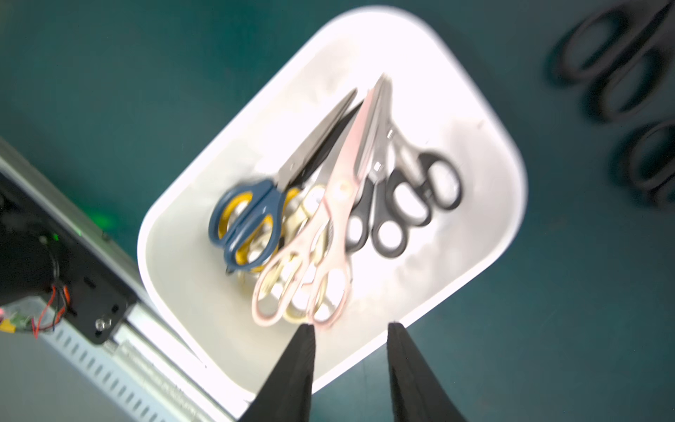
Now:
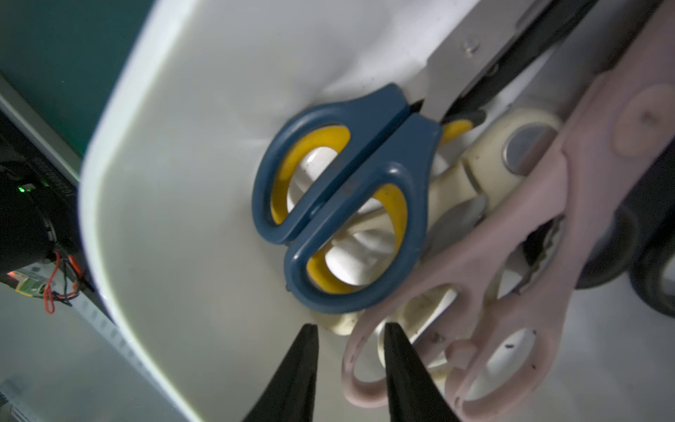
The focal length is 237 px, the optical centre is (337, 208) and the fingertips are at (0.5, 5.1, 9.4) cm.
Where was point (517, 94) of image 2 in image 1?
[315, 179]
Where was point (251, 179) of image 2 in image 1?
[208, 218]
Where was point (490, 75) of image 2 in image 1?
[302, 173]
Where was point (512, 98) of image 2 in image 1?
[314, 181]
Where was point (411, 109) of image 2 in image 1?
[274, 186]
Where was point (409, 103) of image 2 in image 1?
[274, 184]
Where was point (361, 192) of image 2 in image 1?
[257, 219]
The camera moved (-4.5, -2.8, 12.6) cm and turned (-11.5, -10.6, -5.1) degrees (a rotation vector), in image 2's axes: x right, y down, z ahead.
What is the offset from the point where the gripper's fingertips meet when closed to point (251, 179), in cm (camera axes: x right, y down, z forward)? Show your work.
In image 1: (208, 218)
Lens distortion: small, but non-square pixels can throw off triangulation
Depth ~ 9.2 cm
Right of the camera = (x - centre x) * depth / focal length = (251 - 337) * 9.2 / 237 = -3.3 cm
Down from the camera = (y - centre y) * depth / focal length = (179 - 208) * 9.2 / 237 = -1.1 cm
From the fingertips = (right, down, depth) - fingertips = (-3.3, -1.1, 9.2) - (0.5, 5.1, 9.4) = (-3.8, -6.2, -0.2) cm
Between the fingers? no
